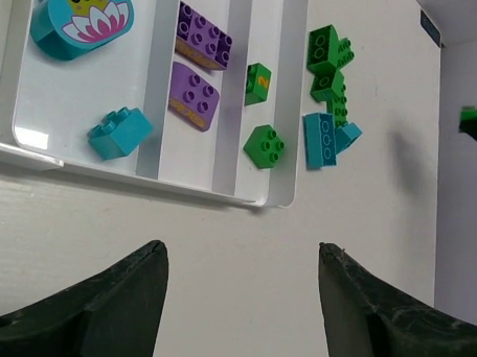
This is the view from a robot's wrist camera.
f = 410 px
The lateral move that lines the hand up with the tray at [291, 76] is 40 millimetres to the right.
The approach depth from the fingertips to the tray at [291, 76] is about 308 millimetres.
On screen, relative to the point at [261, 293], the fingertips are higher.
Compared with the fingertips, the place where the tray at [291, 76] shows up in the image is higher.
